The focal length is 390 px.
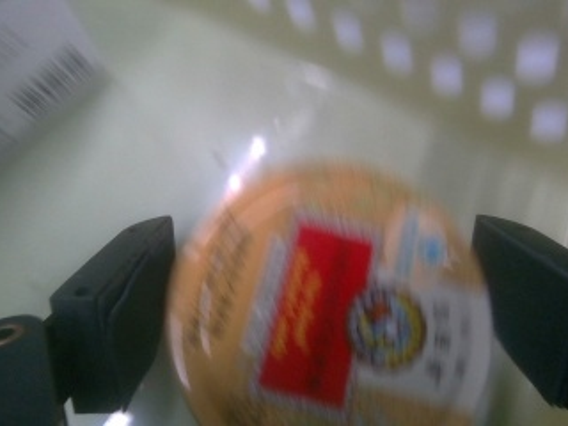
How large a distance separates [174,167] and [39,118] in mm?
43

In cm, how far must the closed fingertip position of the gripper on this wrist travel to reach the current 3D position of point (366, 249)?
3.7

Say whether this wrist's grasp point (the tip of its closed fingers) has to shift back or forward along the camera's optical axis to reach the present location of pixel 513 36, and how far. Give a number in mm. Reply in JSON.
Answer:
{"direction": "forward", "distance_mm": 26}

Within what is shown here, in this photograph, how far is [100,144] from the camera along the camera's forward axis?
11.6 cm

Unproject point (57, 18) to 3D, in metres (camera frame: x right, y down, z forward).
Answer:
(-0.060, -0.052, 0.102)

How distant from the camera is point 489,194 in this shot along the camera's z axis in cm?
12.2

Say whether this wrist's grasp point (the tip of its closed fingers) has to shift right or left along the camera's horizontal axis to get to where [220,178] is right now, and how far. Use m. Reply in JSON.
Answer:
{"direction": "left", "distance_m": 0.029}

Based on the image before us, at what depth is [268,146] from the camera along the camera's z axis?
0.392 feet

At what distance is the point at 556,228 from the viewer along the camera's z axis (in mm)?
121

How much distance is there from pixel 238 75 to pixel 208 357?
0.089 m

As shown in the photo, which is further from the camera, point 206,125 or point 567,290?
point 206,125

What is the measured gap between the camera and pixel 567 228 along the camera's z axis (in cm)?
12.2

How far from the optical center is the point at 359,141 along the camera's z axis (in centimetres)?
12.3

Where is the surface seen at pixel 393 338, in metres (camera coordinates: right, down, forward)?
(0.021, 0.024, 0.073)

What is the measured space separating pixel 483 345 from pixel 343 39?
0.103 m

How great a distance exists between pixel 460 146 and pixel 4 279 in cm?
14.1

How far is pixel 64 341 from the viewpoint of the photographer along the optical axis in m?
0.063

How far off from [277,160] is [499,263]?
6.6 centimetres

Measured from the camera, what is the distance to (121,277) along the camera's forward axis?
0.069 metres

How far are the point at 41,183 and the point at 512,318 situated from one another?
0.126 metres

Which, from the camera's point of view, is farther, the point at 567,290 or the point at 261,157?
the point at 261,157

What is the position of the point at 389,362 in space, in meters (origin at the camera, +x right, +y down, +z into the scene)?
(0.020, 0.028, 0.072)

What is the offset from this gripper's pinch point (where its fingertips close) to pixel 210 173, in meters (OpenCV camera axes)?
(-0.032, -0.020, 0.003)

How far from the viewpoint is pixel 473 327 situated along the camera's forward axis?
7.5cm

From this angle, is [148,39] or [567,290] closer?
[567,290]
